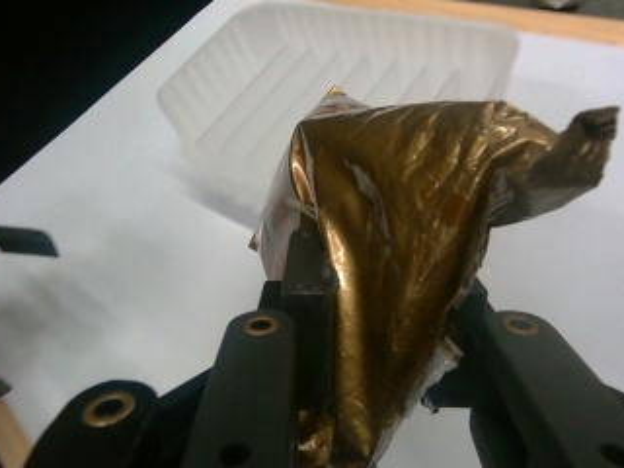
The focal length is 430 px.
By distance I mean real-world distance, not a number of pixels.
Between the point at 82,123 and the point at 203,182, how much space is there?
0.221 m

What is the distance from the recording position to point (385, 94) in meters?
0.316

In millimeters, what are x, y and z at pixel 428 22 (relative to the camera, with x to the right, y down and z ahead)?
(78, -143, 282)

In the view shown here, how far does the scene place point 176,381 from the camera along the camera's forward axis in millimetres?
296

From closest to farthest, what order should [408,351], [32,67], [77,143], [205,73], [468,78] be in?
[408,351], [468,78], [205,73], [77,143], [32,67]

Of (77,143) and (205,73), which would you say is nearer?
(205,73)

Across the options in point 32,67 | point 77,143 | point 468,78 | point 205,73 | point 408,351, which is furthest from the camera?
point 32,67

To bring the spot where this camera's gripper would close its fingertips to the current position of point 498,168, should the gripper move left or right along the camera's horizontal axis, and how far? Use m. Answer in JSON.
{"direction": "right", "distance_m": 0.021}

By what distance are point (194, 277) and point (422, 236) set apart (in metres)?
0.288

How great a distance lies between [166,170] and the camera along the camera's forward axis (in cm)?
42.0

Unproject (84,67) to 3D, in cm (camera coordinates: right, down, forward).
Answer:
(-34.5, -25.4, 65.3)

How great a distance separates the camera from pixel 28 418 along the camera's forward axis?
31.6 cm

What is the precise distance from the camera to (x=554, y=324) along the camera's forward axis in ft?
0.789

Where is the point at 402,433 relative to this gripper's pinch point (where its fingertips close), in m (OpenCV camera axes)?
(0.038, 0.106, 0.123)

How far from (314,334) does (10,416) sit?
35.1 cm

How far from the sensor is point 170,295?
0.337 metres

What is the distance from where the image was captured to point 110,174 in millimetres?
441

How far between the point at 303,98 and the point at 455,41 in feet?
0.374

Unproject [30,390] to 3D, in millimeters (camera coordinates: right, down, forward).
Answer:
(-214, 119, 328)

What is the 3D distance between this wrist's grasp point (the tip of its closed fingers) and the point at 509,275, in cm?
18.9

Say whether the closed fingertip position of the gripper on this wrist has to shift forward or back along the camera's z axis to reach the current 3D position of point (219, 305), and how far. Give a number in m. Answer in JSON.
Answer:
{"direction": "forward", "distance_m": 0.206}

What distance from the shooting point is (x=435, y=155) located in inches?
3.16

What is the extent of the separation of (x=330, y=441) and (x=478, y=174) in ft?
0.183

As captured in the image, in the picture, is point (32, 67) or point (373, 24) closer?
point (373, 24)

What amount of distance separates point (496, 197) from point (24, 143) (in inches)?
28.82

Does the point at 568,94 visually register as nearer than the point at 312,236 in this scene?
No

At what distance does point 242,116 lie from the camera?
32.9cm
